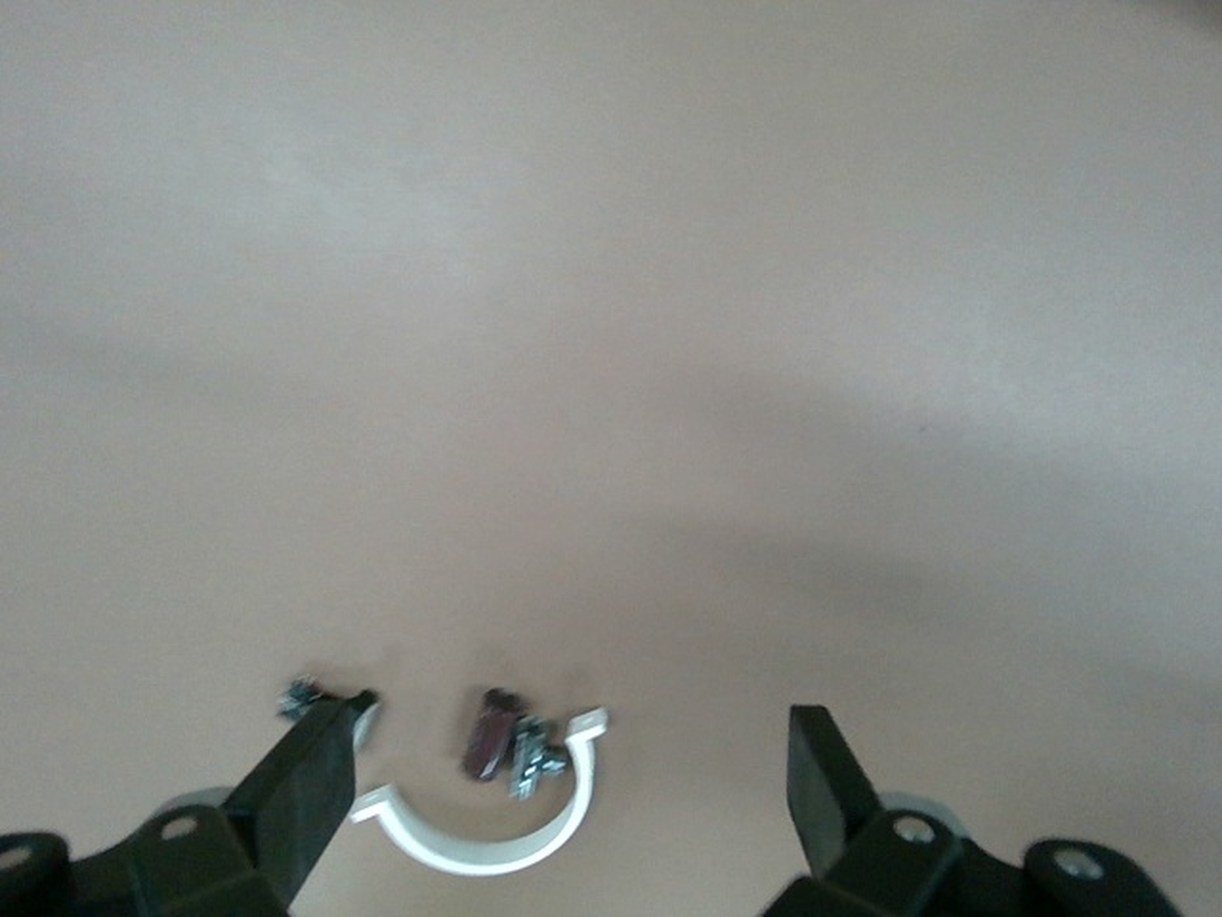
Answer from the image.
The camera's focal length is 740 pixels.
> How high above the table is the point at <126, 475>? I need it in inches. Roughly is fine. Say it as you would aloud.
Zero inches.
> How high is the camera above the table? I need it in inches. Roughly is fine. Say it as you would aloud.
Twenty inches.
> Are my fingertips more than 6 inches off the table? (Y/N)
Y.
